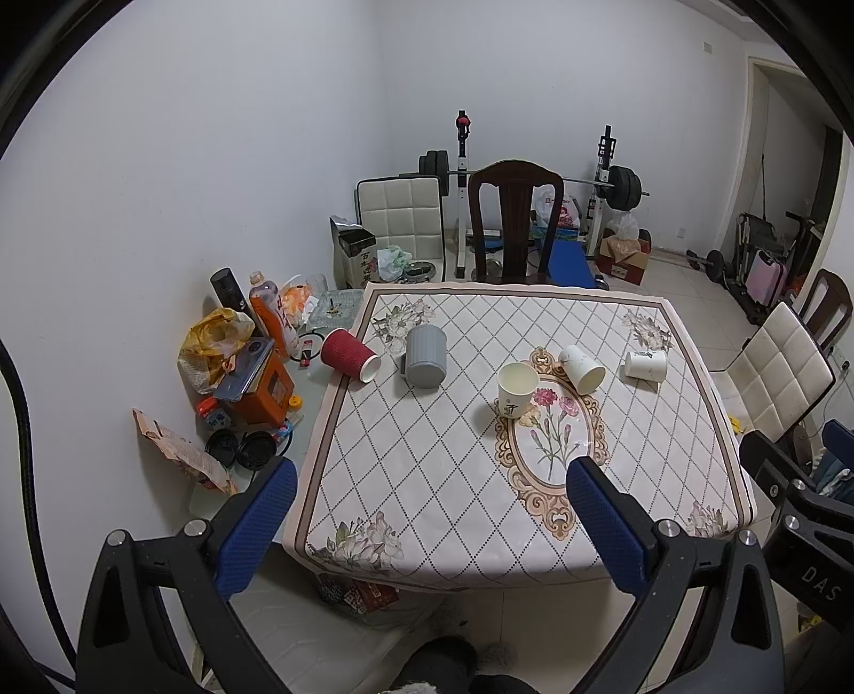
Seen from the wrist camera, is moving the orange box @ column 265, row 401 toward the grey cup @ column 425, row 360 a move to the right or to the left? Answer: Right
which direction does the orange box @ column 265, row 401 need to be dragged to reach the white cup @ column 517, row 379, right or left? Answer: Right
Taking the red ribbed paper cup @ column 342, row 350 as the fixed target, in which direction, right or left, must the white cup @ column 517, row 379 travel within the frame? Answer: Left
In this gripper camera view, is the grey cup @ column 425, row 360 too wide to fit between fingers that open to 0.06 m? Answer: Yes
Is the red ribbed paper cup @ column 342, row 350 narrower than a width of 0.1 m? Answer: Yes
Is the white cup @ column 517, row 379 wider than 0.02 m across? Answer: Yes
